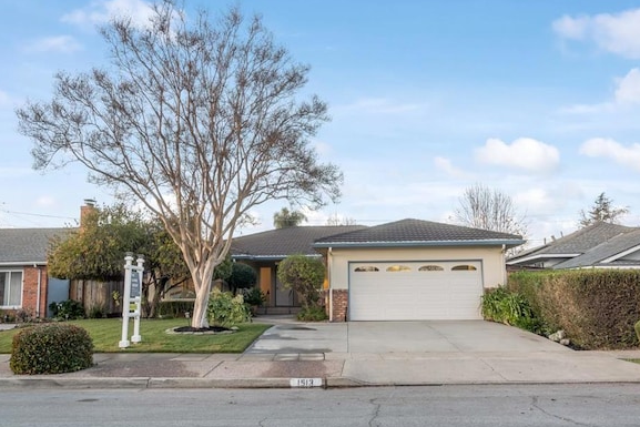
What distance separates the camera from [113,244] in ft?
71.1

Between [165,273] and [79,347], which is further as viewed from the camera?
[165,273]

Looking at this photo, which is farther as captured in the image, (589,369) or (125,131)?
(125,131)

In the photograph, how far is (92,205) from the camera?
2689 cm

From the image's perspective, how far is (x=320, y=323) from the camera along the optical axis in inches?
794

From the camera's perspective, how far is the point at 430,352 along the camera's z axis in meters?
13.3

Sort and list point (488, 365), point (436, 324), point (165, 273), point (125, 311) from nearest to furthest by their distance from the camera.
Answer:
point (488, 365), point (125, 311), point (436, 324), point (165, 273)

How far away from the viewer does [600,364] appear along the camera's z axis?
11.5m

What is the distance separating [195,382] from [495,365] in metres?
5.90

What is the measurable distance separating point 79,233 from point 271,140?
1047 centimetres

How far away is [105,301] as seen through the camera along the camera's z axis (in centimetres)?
2638

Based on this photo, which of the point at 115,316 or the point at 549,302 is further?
the point at 115,316

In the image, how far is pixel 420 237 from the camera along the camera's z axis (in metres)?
21.3

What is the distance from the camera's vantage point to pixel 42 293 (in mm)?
24217

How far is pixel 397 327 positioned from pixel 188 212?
7.45 meters

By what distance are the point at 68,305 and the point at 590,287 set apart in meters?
20.1

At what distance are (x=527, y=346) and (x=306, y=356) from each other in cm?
553

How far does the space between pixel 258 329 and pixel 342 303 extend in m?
4.46

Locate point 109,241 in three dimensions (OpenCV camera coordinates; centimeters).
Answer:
(-797, 105, 2180)

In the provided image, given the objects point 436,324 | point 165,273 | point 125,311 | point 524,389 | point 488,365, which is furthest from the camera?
point 165,273

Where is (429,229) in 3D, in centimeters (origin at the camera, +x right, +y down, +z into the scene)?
(448, 63, 2320)

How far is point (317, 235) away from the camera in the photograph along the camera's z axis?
33067 millimetres

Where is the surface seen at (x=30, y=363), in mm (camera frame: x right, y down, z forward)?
(-5527, 2861, 11025)
